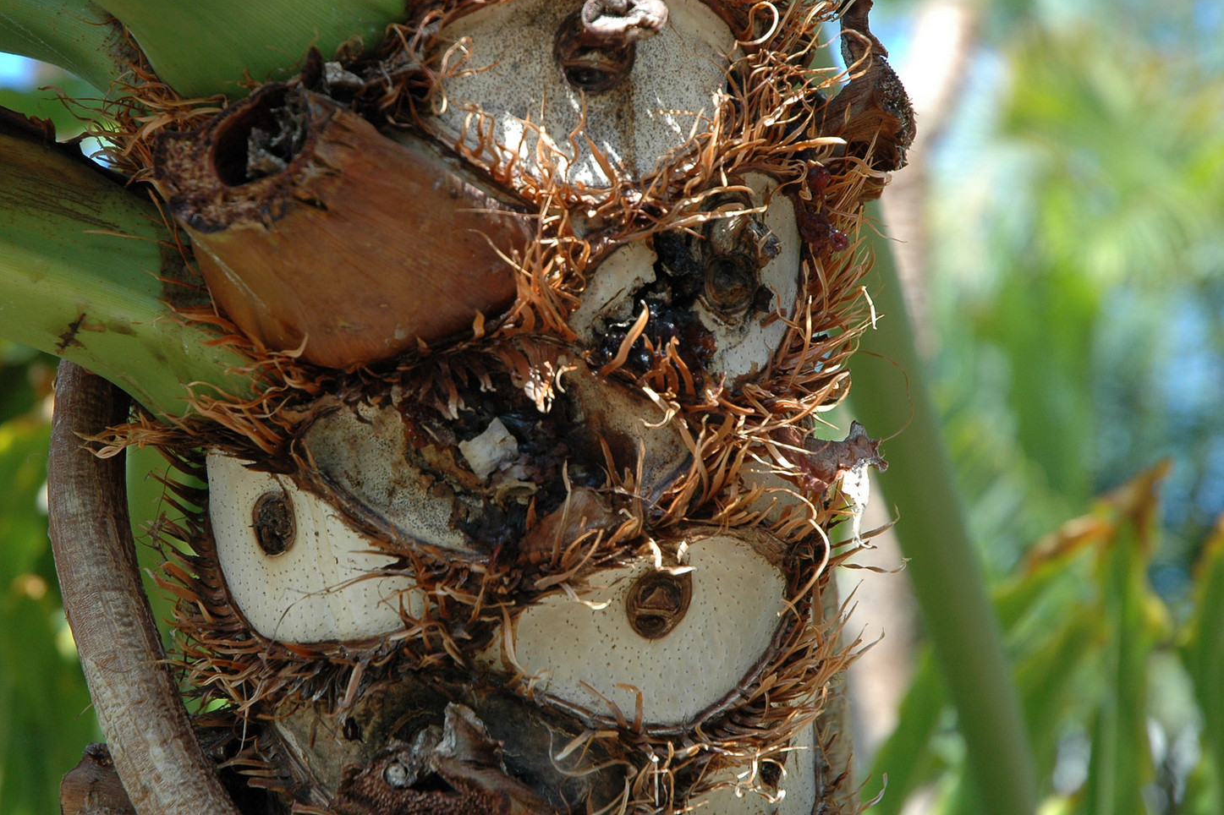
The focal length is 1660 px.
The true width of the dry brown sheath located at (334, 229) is 7 cm.
